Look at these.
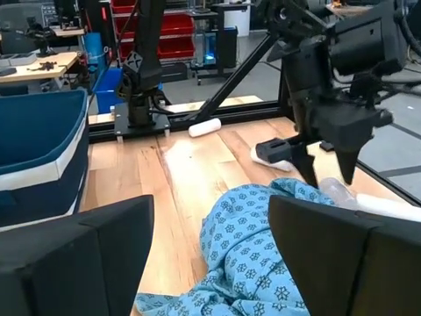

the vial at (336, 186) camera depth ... 46 cm
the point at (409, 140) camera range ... 250 cm
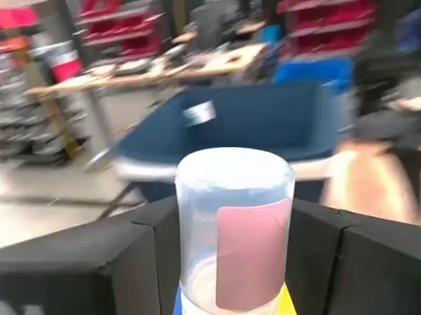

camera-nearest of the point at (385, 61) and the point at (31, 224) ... the point at (385, 61)
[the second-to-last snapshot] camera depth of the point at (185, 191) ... 47 cm
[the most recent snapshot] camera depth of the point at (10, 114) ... 246 cm
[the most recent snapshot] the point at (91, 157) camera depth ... 275 cm
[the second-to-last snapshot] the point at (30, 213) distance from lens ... 35 cm
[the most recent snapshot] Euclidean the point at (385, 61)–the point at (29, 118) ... 269 cm
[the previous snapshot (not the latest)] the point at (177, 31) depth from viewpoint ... 357 cm
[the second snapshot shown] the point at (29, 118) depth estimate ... 241 cm
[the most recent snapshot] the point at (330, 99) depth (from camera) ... 43 cm
